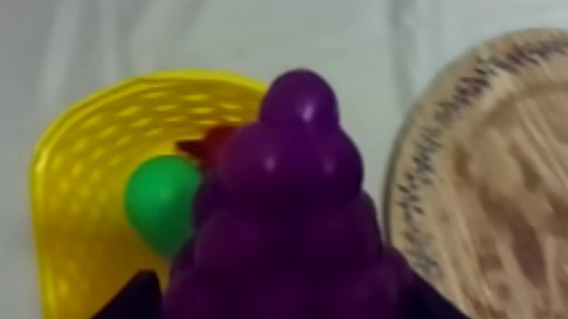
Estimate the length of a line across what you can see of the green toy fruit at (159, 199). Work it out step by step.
Physical size ≈ 7.3 cm
Edges: (150, 246), (168, 155)
Size in the image = √((168 - 150)² + (246 - 155)²) = 93 px
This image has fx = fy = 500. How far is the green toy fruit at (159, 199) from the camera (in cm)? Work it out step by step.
Depth = focal length × physical size / size in the image = 500 × 7.3 / 93 = 39.2 cm
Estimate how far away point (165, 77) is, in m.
0.347
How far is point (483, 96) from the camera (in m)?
0.404
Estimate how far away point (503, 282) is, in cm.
36.9
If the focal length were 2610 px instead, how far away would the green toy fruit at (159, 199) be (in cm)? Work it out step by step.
Depth = focal length × physical size / size in the image = 2610 × 7.3 / 93 = 204.9 cm
